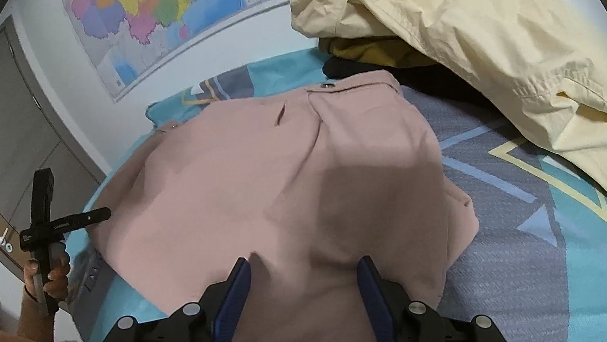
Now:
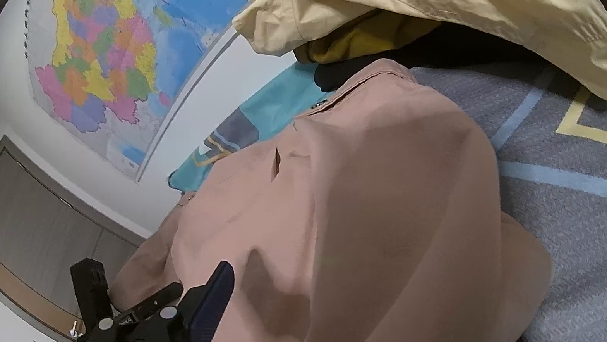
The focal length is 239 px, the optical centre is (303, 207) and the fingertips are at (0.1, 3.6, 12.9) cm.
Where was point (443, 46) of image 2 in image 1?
[429, 78]
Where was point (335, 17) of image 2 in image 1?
[366, 29]
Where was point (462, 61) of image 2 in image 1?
[439, 93]
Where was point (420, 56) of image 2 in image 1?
[411, 79]
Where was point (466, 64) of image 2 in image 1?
[443, 96]
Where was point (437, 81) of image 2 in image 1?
[417, 99]
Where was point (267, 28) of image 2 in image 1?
[313, 14]
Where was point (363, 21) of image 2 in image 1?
[382, 40]
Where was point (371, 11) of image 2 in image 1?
[392, 36]
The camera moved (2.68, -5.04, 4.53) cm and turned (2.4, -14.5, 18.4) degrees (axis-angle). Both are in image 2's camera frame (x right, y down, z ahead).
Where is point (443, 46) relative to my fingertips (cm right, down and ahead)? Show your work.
Same point in image 1: (429, 78)
Lens distortion: too large to triangulate
Depth by eye ≈ 13.4 cm
Right of the camera ≈ 11.2 cm
Down from the camera ≈ -12.9 cm
Offset = (right, down, depth) - fingertips = (11.2, -12.9, 13.4) - (0.1, 3.6, 12.9) = (11.1, -16.5, 0.5) cm
Is that point where the fingertips would close? no
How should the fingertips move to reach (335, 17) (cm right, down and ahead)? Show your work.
Same point in image 1: (366, 29)
Lens distortion: too large to triangulate
Depth by eye ≈ 14.1 cm
Right of the camera ≈ 2.5 cm
Down from the camera ≈ -14.8 cm
Offset = (right, down, depth) - fingertips = (2.5, -14.8, 14.1) - (0.1, 3.6, 12.9) = (2.4, -18.4, 1.2) cm
Is that point where the fingertips would close? no
